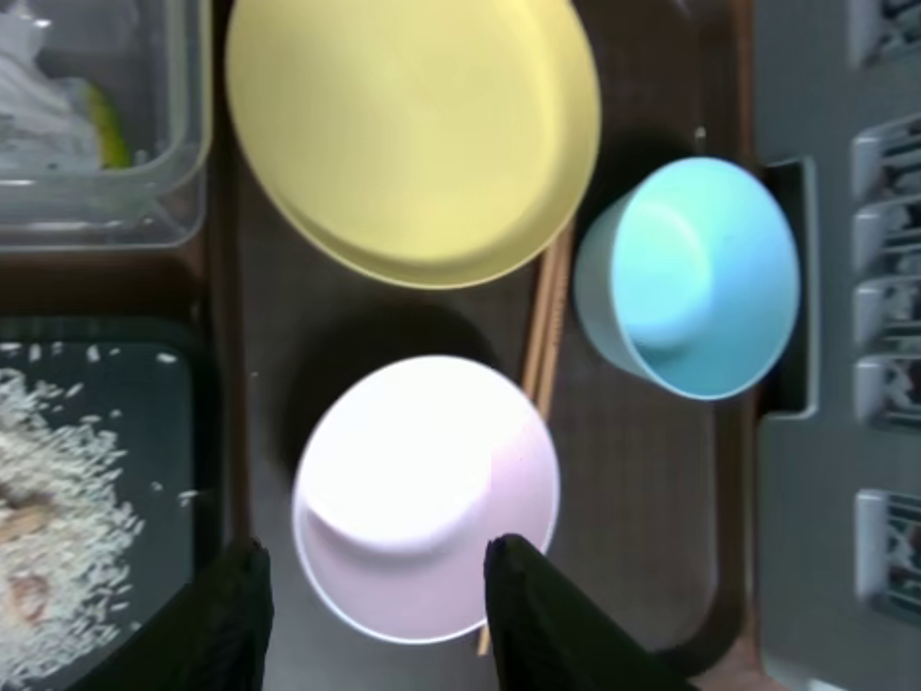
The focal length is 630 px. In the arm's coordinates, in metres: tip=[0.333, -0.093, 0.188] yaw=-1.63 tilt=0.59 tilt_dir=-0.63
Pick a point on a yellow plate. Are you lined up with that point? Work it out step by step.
Yellow plate: at (417, 102)
Going straight down, the gripper lands at: (222, 432)
Gap right in the picture ≈ 0.090 m
Gap up in the picture ≈ 0.161 m
Picture right, in the arm's axes = (cos(yaw), sin(yaw)) = (cos(-1.63), sin(-1.63)) = (-0.059, -0.998)
Picture up, in the arm's axes = (-sin(yaw), cos(yaw)) = (0.998, -0.059)
Move = gap right × picture right + gap up × picture up = 0.090 × (-0.059, -0.998) + 0.161 × (0.998, -0.059) = (0.155, -0.099) m
New position = tip + move = (0.333, -0.093) + (0.155, -0.099) = (0.488, -0.192) m
Length of the move = √(0.155² + (-0.099)²) = 0.184 m
Lined up (within 0.02 m)? 0.184 ≥ 0.02, so no
